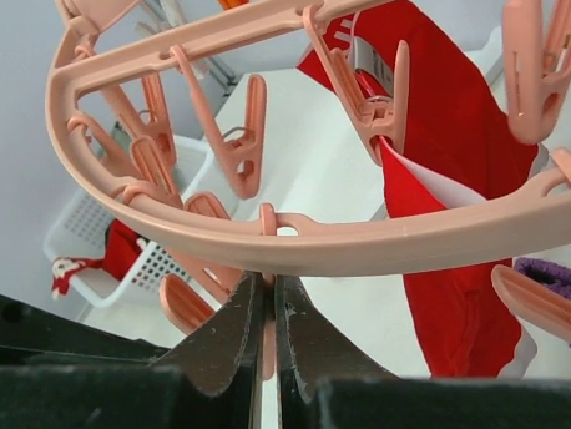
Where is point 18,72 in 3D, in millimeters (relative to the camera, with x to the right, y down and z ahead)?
(-442, -234, 795)

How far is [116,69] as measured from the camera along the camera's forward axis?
19.4 cm

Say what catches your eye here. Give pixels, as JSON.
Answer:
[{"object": "red sock", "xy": [446, 141]}]

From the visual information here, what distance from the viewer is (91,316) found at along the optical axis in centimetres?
82.7

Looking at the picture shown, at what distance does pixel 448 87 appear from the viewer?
21.8 cm

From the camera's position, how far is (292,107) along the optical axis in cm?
80.9

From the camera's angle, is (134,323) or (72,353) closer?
(72,353)

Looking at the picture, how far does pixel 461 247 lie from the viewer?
0.361 ft

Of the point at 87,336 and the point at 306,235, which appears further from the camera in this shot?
the point at 87,336

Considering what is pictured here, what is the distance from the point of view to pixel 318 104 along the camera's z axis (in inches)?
30.39

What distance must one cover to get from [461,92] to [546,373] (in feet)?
0.888

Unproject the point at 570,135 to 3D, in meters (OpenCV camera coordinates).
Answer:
(0.285, -0.079, 0.485)

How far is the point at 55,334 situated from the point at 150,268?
0.477 meters

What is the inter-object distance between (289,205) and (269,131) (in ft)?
0.603

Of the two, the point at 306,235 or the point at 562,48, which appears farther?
the point at 562,48

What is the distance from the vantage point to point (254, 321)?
3.93 inches

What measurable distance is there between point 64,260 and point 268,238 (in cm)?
69.4

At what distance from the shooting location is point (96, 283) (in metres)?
0.679
